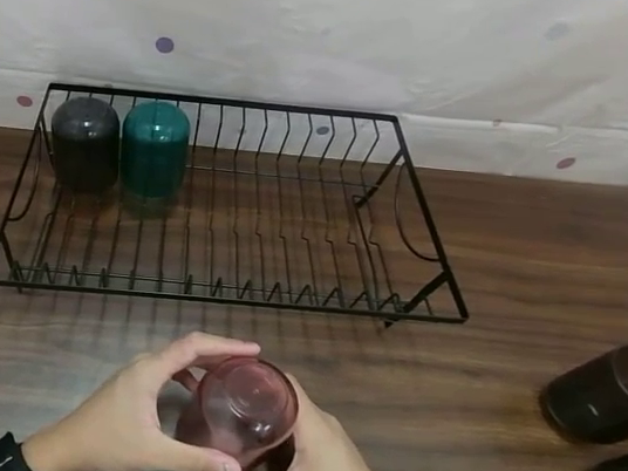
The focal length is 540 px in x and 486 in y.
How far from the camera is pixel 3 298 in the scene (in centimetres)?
49.9

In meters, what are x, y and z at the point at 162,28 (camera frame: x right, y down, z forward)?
(-0.147, -0.233, 0.520)

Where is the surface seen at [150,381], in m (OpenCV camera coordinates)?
(-0.112, 0.114, 0.370)

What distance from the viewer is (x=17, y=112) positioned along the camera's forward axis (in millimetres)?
596

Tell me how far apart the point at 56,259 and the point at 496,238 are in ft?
1.713

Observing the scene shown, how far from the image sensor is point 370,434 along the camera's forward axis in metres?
0.532

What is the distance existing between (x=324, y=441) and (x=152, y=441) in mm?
123

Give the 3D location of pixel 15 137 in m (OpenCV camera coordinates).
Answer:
(-0.375, -0.140, 0.621)

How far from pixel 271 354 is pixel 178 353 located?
19.5 cm

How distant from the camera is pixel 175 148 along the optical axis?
0.548m

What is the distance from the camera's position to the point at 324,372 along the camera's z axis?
1.840 ft

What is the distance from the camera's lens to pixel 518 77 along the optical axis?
0.659 meters

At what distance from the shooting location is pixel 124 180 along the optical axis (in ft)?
1.891

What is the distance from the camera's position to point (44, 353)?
1.556 ft

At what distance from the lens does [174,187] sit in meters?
0.604
